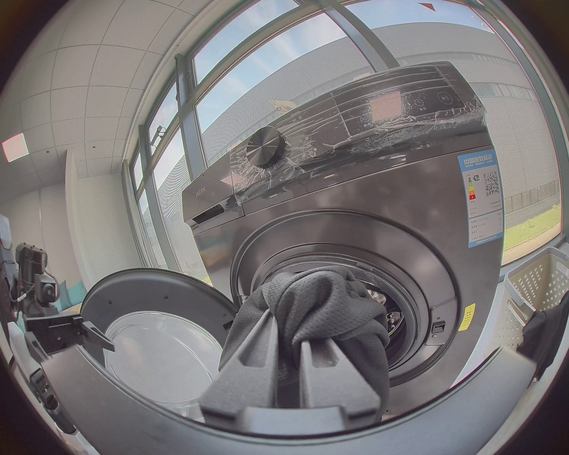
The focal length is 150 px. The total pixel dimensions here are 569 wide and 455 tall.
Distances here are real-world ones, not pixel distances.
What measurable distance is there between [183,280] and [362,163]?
1.192 ft

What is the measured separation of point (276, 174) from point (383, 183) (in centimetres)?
13.4

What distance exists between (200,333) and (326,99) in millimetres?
464

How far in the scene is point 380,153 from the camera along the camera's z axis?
141 mm

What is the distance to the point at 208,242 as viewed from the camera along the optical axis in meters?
0.329

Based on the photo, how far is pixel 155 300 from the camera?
8.91 inches

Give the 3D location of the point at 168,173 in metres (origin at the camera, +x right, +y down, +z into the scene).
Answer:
(-1.487, -0.679, 1.615)

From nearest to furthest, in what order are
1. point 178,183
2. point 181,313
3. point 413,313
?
point 413,313 < point 181,313 < point 178,183

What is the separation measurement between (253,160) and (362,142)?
14.2 centimetres

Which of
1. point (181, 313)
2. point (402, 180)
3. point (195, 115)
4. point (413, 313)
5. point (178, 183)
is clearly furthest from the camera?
point (178, 183)

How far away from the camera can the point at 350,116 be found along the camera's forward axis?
0.474 ft

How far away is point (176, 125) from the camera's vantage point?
1.347 meters

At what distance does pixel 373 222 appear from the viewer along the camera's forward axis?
169mm

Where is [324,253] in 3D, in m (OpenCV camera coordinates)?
(0.057, 0.038, 0.216)

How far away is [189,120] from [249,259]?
1.596m

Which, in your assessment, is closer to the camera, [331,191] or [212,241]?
[331,191]

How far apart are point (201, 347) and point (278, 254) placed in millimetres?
273

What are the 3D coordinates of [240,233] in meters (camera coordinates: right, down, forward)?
(-0.081, 0.012, 0.271)

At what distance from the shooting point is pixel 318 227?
20.7 centimetres

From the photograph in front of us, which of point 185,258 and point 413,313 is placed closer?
point 413,313

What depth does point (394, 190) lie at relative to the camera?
146mm

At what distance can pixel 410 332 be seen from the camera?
17.1 cm

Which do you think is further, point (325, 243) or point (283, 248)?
point (283, 248)
